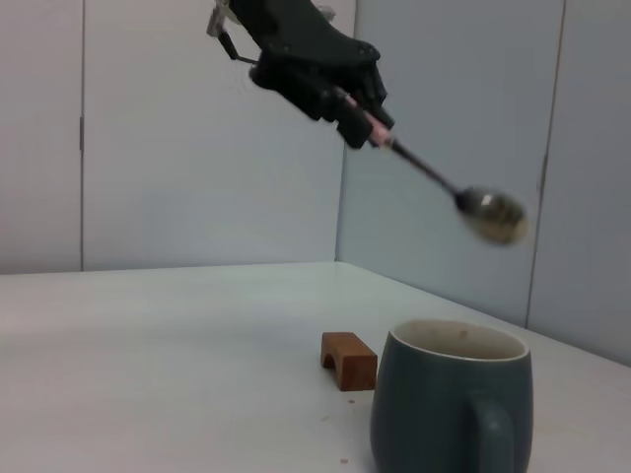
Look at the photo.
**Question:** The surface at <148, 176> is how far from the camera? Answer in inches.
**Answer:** 33.7 inches

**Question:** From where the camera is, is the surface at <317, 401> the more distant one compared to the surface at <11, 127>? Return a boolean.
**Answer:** false

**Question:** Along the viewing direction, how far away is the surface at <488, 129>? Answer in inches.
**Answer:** 29.0 inches

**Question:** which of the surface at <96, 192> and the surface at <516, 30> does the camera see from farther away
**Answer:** the surface at <96, 192>

